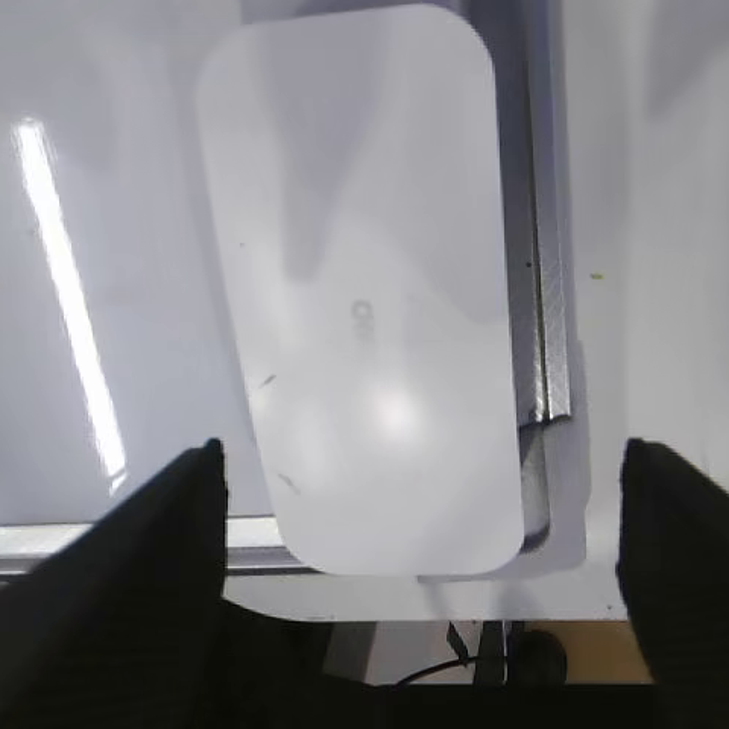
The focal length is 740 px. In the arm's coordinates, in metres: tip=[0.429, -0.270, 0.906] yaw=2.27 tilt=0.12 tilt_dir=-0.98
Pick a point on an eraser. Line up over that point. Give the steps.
Eraser: at (362, 290)
Where the gripper would land: (439, 376)
Error right in the picture ≈ -0.017 m
Error up in the picture ≈ 0.019 m
Picture right, in the arm's axes = (cos(yaw), sin(yaw)) = (cos(2.27), sin(2.27)) = (-0.644, 0.765)
Picture up, in the arm's axes = (-sin(yaw), cos(yaw)) = (-0.765, -0.644)
Move = error right · picture right + error up · picture up = -0.017 · (-0.644, 0.765) + 0.019 · (-0.765, -0.644) = (-0.004, -0.025) m
New position = tip + move = (0.429, -0.270) + (-0.004, -0.025) = (0.425, -0.295) m
Length of the move = √((-0.004)² + (-0.025)²) = 0.025 m
Lined up before moving (within 0.02 m)? 0.025 ≥ 0.02, so no
